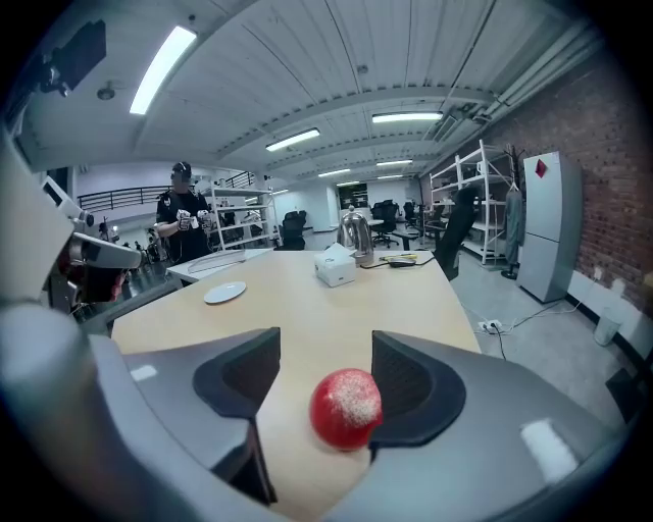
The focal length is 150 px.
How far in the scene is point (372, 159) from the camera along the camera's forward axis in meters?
4.588

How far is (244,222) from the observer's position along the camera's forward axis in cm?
363.3

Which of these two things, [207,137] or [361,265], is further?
[207,137]

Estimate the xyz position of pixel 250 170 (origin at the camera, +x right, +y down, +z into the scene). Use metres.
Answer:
(-2.256, -2.497, 3.917)

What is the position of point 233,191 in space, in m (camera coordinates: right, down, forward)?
(-2.125, -1.460, 3.015)

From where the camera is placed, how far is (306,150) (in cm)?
381.5

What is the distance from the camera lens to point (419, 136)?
297.0 cm

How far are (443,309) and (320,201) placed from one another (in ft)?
17.848

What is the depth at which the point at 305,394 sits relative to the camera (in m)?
0.163

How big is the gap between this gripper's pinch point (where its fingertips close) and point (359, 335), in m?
0.189

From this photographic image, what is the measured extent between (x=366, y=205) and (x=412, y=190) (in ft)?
5.374

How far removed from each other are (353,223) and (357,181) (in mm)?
5119

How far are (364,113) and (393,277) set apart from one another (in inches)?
133.15

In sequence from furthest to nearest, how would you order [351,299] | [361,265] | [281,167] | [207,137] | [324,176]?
[324,176], [281,167], [207,137], [361,265], [351,299]

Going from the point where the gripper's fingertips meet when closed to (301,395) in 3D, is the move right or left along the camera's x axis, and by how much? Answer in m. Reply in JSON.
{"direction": "left", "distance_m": 0.027}

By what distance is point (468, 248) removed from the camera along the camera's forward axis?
2407 mm

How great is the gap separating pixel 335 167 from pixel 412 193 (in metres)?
2.765

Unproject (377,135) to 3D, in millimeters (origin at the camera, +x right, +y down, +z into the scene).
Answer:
(1234, -3020, 3180)

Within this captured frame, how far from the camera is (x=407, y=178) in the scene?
4.468 metres

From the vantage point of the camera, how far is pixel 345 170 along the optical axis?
481.9 cm

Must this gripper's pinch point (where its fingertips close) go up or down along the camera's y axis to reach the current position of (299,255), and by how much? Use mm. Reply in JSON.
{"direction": "up", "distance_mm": 56}

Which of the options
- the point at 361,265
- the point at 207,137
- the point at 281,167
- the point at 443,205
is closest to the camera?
the point at 361,265

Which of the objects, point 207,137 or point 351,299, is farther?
point 207,137

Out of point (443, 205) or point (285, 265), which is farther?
point (443, 205)

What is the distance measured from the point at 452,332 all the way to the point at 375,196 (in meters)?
5.413

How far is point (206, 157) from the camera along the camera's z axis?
2599mm

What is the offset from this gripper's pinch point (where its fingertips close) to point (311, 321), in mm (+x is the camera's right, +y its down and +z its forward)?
(-27, 88, 209)
